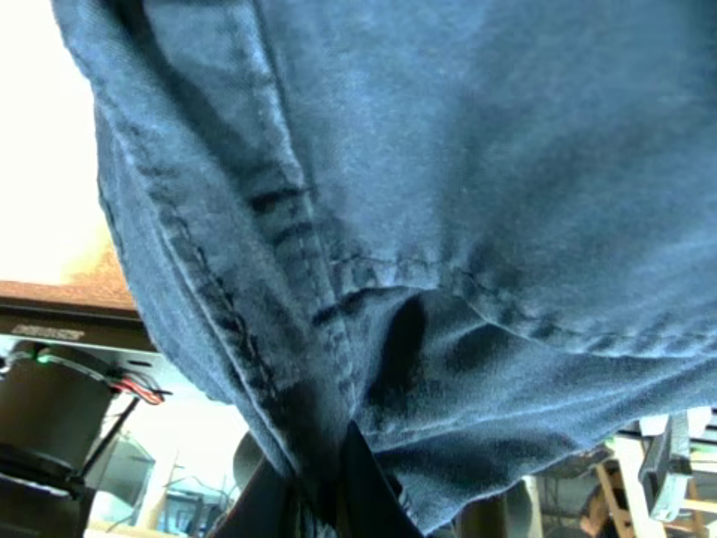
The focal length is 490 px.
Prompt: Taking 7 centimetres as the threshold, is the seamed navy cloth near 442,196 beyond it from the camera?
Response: yes

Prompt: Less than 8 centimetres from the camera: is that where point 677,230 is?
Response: no

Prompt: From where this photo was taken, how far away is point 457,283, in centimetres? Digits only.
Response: 16.6

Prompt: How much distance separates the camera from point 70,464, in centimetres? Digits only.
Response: 24.0

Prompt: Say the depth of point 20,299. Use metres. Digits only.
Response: 0.288

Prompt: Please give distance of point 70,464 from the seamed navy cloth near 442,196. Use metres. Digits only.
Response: 0.233

